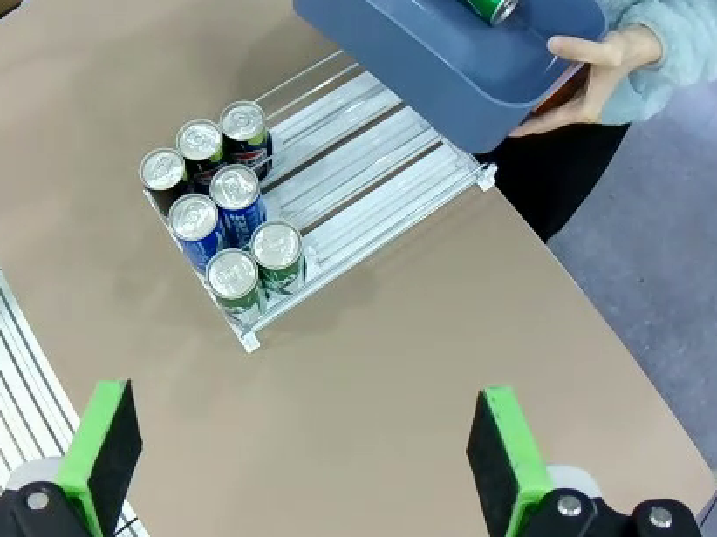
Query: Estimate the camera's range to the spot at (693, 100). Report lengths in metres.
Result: 1.941 m
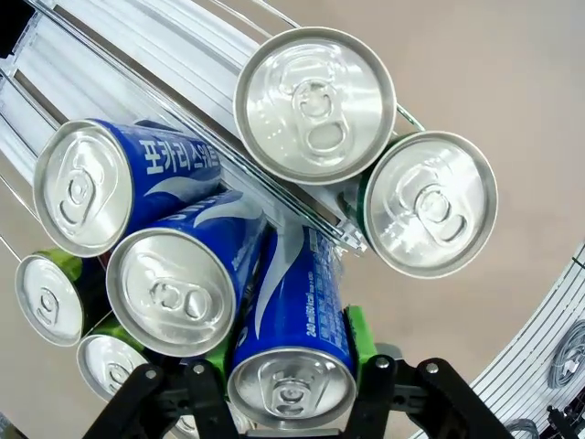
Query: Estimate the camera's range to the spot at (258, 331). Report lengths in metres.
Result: 0.110 m
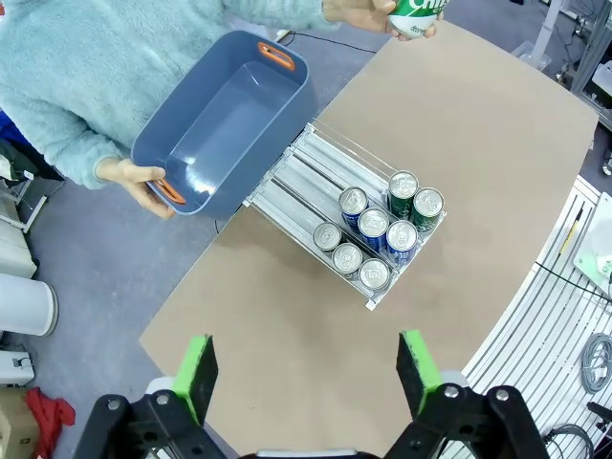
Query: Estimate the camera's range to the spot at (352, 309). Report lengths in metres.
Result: 0.672 m
